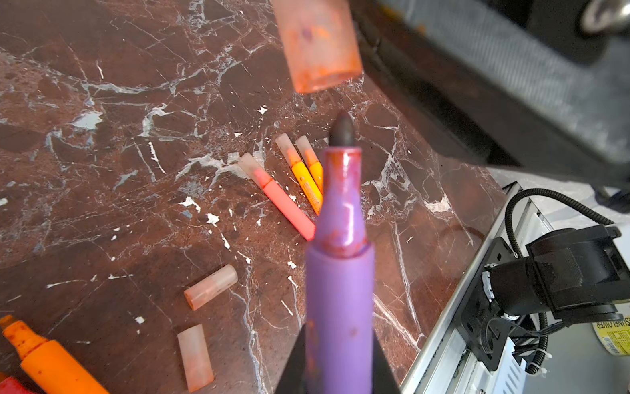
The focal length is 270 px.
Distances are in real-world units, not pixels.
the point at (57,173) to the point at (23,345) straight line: 11 cm.
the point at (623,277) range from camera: 23 cm.
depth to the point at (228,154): 28 cm.
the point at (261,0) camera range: 42 cm.
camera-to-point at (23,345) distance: 17 cm.
